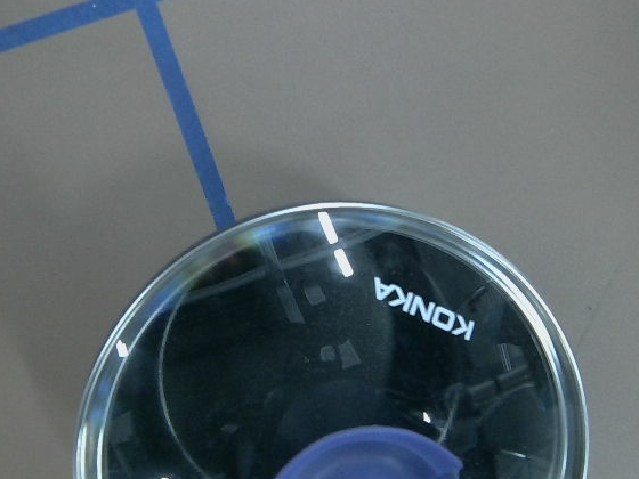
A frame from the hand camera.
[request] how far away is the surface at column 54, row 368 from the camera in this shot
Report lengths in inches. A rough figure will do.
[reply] Roughly 10 inches.
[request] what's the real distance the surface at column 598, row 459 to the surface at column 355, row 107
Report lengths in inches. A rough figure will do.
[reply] Roughly 9 inches.
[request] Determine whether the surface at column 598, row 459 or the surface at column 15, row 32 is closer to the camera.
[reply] The surface at column 15, row 32.
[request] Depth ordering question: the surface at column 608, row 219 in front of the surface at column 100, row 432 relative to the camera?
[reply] No.
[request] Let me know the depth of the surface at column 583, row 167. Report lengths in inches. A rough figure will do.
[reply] Roughly 11 inches.
